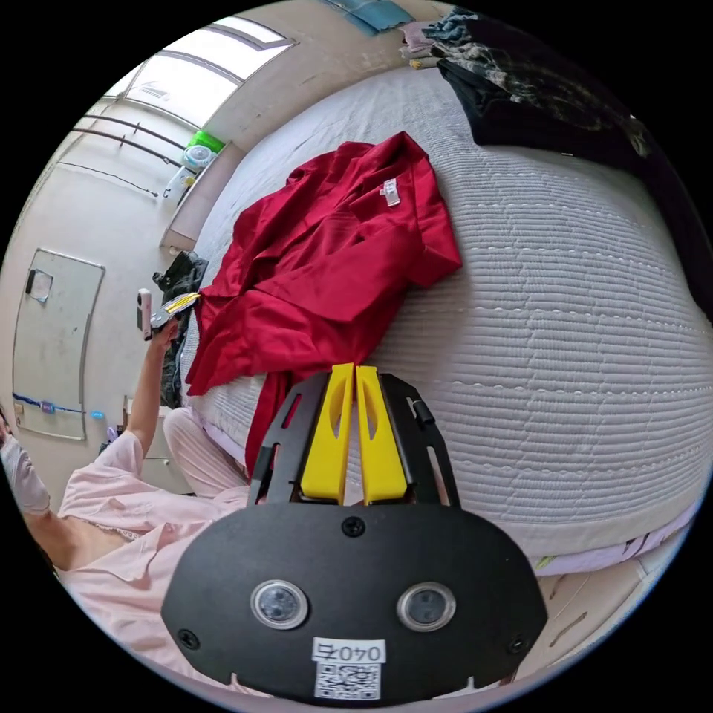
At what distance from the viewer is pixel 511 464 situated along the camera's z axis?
0.134 meters

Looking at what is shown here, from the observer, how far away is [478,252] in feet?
0.565

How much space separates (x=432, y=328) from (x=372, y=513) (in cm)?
17.2

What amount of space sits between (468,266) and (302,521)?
0.746 feet

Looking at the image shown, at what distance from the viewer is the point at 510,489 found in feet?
0.426

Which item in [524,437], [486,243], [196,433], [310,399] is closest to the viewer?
[310,399]

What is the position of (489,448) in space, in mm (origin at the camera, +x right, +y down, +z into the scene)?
(111, 71, 146)

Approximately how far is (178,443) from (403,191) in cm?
77.8

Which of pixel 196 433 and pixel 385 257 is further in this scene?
pixel 196 433

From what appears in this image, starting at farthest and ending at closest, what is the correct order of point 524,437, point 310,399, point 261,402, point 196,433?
1. point 196,433
2. point 261,402
3. point 524,437
4. point 310,399

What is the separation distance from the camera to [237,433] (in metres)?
0.352

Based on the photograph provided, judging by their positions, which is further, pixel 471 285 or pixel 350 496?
pixel 350 496

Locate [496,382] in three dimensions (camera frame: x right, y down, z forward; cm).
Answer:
(11.6, 1.5, 15.1)

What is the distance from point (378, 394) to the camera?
0.318 feet

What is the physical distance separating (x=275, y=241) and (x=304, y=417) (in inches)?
16.40

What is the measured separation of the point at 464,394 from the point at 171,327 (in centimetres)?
96.1

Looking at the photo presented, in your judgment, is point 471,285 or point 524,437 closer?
point 524,437

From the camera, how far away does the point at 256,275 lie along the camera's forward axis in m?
0.364

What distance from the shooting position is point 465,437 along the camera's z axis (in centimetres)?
15.9

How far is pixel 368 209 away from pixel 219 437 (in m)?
0.536

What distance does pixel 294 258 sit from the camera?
31.3 cm

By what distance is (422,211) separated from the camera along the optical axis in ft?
0.639

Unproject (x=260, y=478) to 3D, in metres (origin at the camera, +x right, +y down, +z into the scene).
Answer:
(-0.034, 0.040, 0.061)
